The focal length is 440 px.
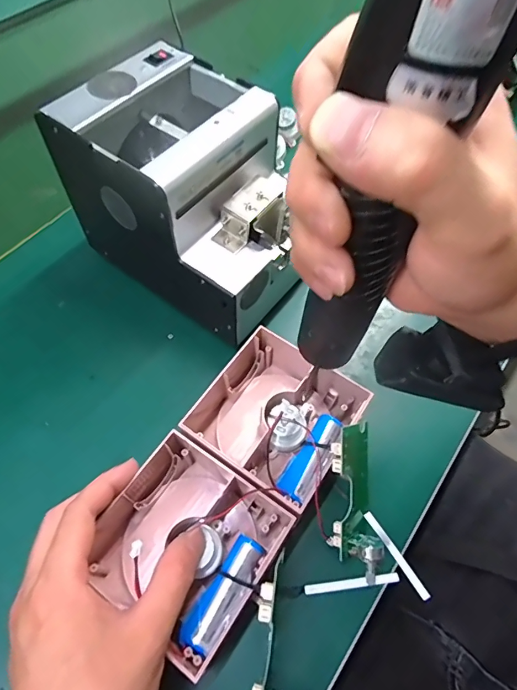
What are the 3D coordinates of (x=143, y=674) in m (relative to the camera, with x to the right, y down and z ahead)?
(-0.054, 0.156, 0.206)

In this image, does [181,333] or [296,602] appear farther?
[181,333]

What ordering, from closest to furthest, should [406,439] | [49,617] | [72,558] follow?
1. [49,617]
2. [72,558]
3. [406,439]

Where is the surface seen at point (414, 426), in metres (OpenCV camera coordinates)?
(0.123, 0.064, 0.343)

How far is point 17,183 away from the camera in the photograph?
18.20 inches

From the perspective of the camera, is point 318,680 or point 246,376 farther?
point 246,376

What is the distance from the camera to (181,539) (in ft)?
0.840

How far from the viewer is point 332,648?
0.277 m

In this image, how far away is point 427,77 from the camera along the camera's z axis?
0.366 feet

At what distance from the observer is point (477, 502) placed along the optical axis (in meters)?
0.459

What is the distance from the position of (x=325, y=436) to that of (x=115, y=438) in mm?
171

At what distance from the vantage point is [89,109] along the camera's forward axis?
0.999 feet

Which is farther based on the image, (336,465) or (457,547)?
(457,547)

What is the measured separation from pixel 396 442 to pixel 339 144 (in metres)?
0.272

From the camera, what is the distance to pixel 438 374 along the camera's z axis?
0.732 ft

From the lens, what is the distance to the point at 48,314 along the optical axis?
1.292 ft

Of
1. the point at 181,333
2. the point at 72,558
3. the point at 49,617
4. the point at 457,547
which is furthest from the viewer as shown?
the point at 457,547

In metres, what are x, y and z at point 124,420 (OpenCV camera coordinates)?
(-0.113, 0.063, 0.366)

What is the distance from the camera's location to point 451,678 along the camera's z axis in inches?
15.00

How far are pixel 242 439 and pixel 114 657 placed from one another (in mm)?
158

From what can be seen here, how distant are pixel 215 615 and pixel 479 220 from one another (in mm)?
255

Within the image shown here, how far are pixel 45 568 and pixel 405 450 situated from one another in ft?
0.831

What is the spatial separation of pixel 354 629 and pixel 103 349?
288 millimetres
